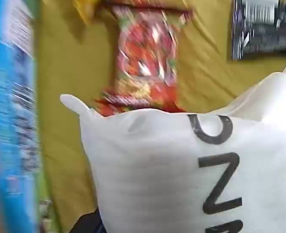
Input: how far the red snack packet at (146, 52) from the point at (144, 84)
Output: Straight line: 3 centimeters.
Input: What's the depth to the black packet at (277, 23)?
Output: About 23 centimeters.
Input: Report the depth value at the red snack packet at (146, 52).
Output: 23 centimeters or so.
Input: Order the point at (209, 207) and the point at (144, 84) by distance to the camera: which is closest?
Output: The point at (209, 207) is closest.
Input: Which of the point at (233, 177) or the point at (264, 58) is the shorter distance from the camera?
Output: The point at (233, 177).
Input: Compare the depth of the point at (142, 97) and the point at (116, 232); which is closer to the camera?
Output: The point at (116, 232) is nearer the lens.
Input: How far does the camera sit from the point at (62, 180)?
Output: I'd say 23 centimeters.
